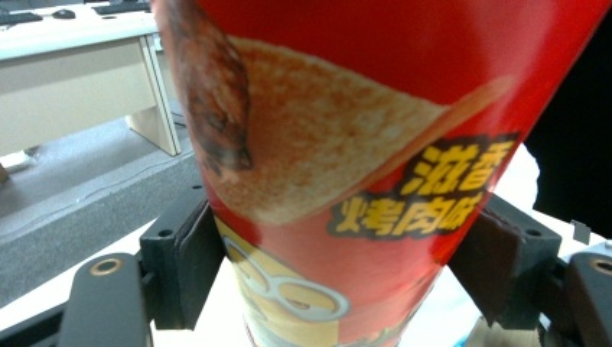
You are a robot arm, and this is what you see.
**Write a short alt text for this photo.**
A red snack canister with yellow Chinese lettering stands up close between black gripper fingers.

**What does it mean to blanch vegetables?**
Boil them briefly, then cool them quickly

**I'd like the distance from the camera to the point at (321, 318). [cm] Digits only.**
7.2

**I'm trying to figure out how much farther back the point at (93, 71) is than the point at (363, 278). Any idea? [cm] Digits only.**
129.3

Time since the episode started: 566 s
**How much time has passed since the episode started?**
566 seconds

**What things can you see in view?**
A red snack canister, black gripper fingers, a white surface, a pale desk and a grey floor.

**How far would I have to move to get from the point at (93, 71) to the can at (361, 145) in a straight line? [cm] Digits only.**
167.2

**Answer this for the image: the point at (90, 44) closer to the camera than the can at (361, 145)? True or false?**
false

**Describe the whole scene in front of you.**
A red cylindrical snack container printed with a chip and yellow Chinese characters fills the middle of the view, with black gripper parts on both sides of it. It appears to be on a white surface. Behind it on the left are a pale desk and a grey floor.

